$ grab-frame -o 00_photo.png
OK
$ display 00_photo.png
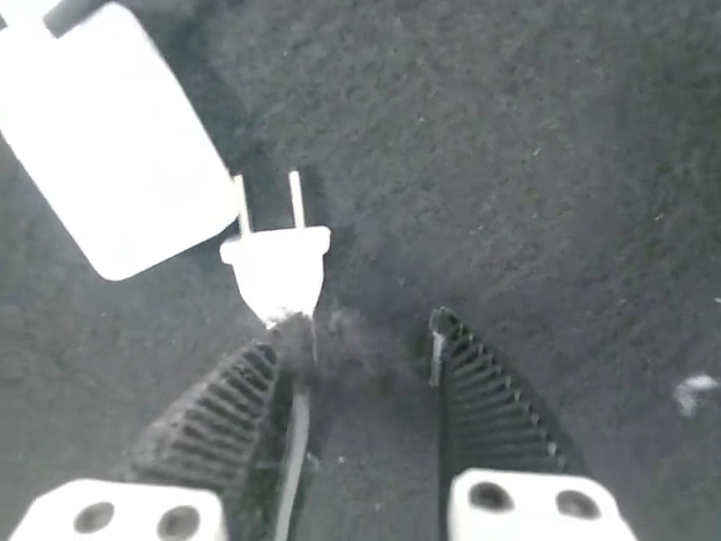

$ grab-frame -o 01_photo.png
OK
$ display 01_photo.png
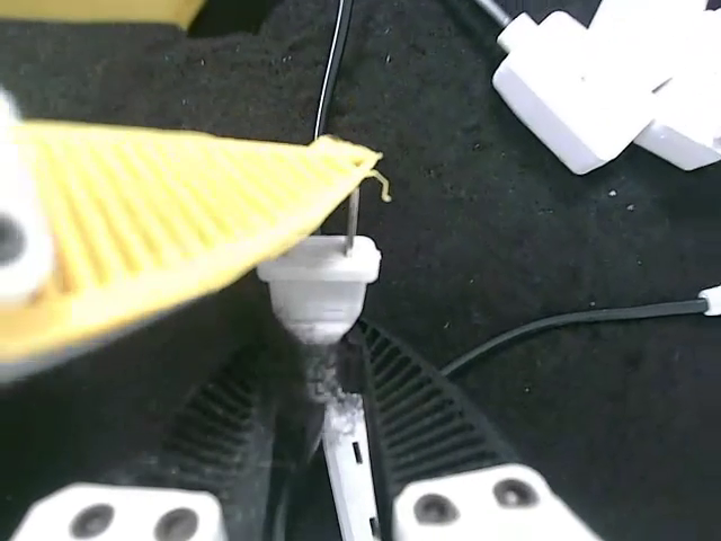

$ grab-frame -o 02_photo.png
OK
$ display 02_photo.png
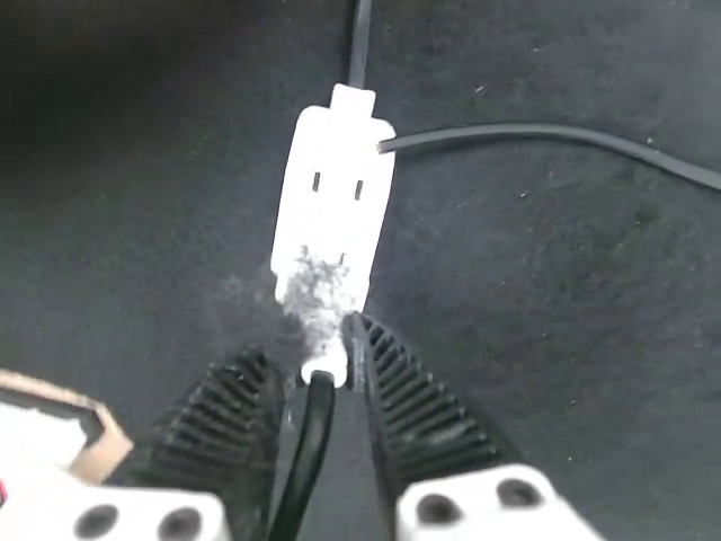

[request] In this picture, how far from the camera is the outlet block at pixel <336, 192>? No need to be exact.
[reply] 14 centimeters.
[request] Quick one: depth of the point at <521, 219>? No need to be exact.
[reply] 17 centimeters.
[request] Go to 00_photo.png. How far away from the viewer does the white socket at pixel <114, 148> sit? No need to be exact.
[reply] 11 centimeters.
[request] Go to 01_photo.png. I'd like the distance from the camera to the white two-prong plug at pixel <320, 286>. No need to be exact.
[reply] 11 centimeters.
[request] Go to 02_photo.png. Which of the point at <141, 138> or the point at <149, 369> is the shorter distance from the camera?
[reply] The point at <141, 138>.
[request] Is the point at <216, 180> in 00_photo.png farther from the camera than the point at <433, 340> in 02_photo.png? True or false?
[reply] False.
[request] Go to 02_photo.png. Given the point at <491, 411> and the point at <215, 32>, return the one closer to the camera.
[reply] The point at <215, 32>.
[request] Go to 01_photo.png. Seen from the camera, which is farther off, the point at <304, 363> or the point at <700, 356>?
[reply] The point at <700, 356>.
